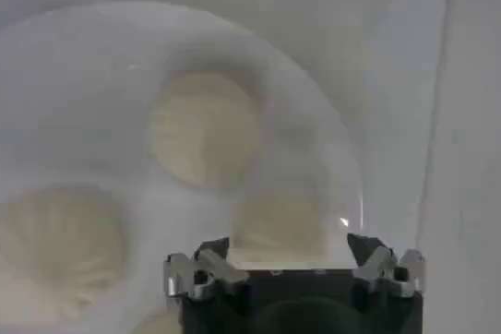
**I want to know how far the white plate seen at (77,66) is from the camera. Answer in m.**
0.185 m.

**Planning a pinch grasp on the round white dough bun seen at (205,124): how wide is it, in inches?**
3.1 in.

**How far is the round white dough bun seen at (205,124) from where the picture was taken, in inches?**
8.9 in.

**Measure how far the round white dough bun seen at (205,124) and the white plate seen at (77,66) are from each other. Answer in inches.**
3.4 in.

